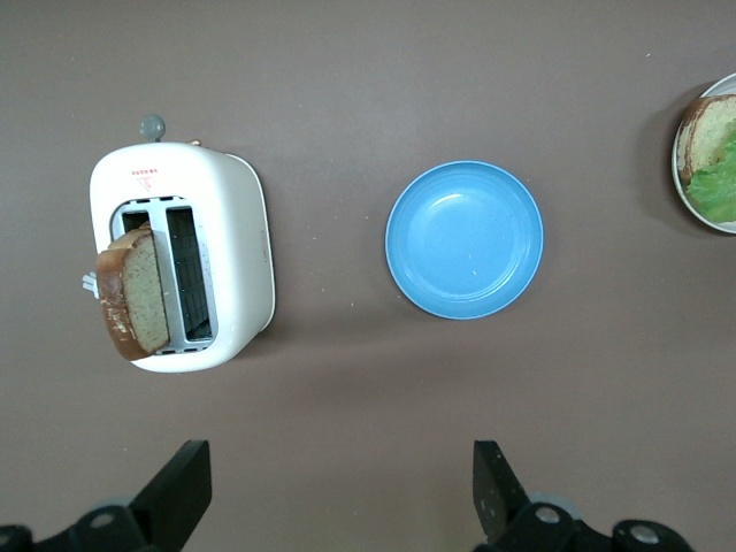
What is the distance between the spot at pixel (422, 154) and the spot at pixel (501, 215), measured point to point?
Options: 0.060 m | 0.127 m | 0.029 m | 0.014 m
=> 0.127 m
What is the distance between the spot at pixel (397, 361) and the spot at pixel (300, 74), measured point to point?
Options: 0.238 m | 0.389 m
=> 0.389 m
What is the distance between the spot at pixel (384, 100) and the spot at pixel (263, 162), measured point to point?
Options: 0.369 m | 0.170 m
=> 0.170 m
Could you check if the spot at pixel (300, 74) is closer to the camera than 0.3 m?
Options: No | Yes
=> No
Find the distance between the spot at pixel (422, 154) and the camera.
Options: 1.116 m | 0.563 m | 2.213 m | 4.386 m
=> 0.563 m
